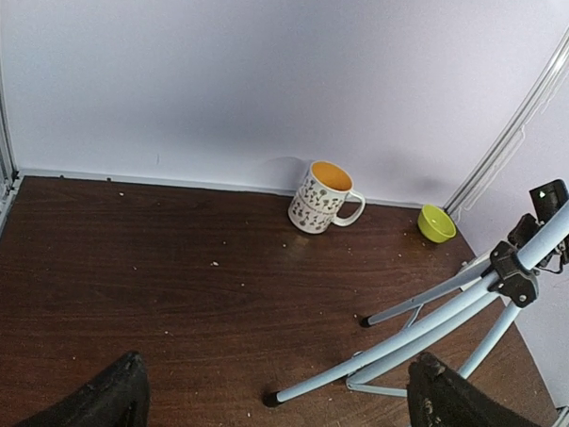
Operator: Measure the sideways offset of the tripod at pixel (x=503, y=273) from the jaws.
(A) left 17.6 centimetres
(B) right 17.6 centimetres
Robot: B
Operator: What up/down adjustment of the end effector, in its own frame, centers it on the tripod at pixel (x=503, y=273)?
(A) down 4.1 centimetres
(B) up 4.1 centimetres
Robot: A
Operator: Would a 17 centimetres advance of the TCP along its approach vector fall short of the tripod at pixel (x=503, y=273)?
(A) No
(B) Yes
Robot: A
